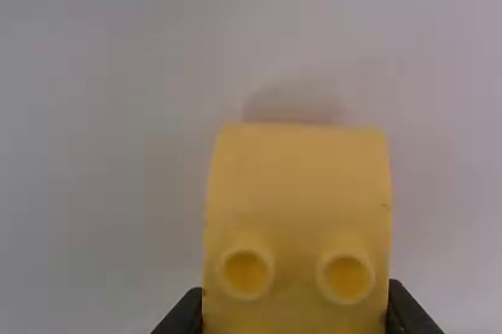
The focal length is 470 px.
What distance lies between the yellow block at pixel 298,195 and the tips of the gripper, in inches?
1.1 in.

